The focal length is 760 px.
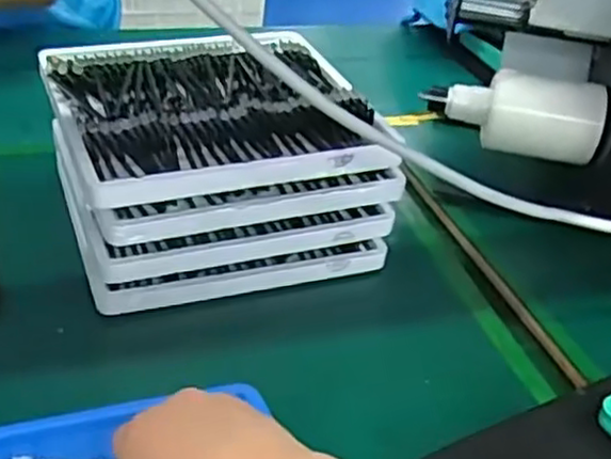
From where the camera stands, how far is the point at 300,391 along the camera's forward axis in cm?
55.4

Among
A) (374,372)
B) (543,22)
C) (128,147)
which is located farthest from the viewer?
(543,22)

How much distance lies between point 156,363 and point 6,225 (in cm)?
16.8

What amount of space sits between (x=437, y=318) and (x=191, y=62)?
0.269 meters

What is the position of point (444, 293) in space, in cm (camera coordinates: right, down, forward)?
(10.5, 4.8, 58.1)

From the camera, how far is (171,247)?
52.6cm

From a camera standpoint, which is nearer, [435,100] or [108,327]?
[108,327]

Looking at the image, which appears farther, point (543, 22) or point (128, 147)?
point (543, 22)

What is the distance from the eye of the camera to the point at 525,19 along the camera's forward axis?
64.4 cm

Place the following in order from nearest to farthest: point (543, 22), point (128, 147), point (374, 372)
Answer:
point (128, 147)
point (374, 372)
point (543, 22)

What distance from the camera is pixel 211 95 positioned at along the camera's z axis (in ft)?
1.805

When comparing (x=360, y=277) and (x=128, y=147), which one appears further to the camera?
(x=360, y=277)

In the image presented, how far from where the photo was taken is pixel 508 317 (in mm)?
584

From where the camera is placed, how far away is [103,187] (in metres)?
0.471

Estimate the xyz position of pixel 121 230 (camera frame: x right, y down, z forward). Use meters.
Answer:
(-0.119, 0.000, 0.488)

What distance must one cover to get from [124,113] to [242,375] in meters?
0.205

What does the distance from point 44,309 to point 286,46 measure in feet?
0.948

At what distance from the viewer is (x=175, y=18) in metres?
1.790

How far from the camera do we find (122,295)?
1.711 ft

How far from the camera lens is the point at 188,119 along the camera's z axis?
0.527 meters

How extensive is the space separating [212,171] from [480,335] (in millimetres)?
225

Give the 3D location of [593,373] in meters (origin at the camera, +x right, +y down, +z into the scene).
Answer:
(0.200, 0.100, 0.537)

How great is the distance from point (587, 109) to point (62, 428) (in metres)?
0.492
